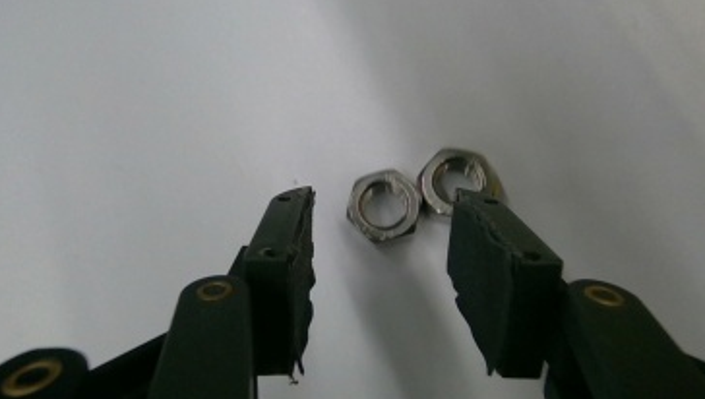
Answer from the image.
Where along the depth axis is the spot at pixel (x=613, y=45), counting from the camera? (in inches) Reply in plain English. It's roughly 5 inches from the lens.
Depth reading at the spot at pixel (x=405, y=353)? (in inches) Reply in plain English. 5 inches from the camera.
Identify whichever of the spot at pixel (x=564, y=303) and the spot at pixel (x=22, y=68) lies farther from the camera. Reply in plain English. the spot at pixel (x=22, y=68)
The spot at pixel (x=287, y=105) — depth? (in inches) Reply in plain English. 6 inches from the camera.
